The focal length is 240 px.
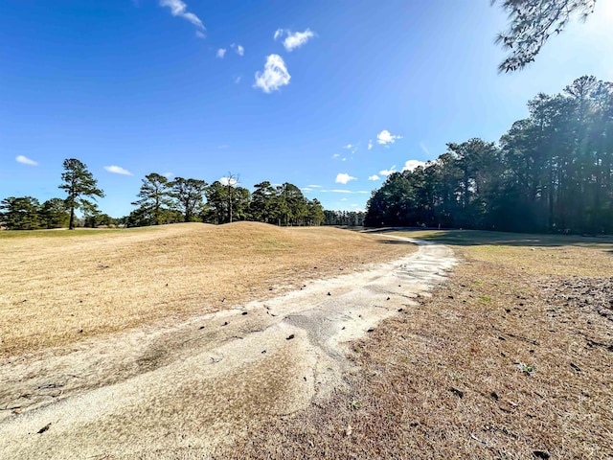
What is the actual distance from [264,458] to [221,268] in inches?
290

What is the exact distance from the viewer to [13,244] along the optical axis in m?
13.9

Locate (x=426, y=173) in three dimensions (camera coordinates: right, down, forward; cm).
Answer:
(2557, -1192, 5188)

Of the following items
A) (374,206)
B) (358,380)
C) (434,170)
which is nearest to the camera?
(358,380)

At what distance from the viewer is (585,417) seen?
6.77 feet

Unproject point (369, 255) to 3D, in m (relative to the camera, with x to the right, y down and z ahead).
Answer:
(3.22, 1.30, 12.52)

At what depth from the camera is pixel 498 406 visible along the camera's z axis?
2199 mm

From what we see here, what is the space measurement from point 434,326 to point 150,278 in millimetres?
7304

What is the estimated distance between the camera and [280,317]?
4375 millimetres

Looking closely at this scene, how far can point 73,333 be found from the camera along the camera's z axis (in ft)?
12.0

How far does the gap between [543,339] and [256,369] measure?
405 cm

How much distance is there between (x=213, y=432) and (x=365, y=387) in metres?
1.45

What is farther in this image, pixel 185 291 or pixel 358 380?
pixel 185 291

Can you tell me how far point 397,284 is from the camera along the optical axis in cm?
675

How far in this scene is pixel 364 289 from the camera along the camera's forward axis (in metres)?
6.15

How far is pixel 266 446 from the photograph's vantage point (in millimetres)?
1811

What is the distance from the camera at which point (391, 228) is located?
4625cm

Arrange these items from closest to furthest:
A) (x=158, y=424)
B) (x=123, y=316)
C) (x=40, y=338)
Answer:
(x=158, y=424) < (x=40, y=338) < (x=123, y=316)

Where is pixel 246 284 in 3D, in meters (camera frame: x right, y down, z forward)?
(-1.61, 1.46, 6.57)

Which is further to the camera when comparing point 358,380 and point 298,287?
point 298,287

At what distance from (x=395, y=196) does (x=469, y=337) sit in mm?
56289

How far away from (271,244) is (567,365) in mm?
12628

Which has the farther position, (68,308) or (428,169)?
(428,169)
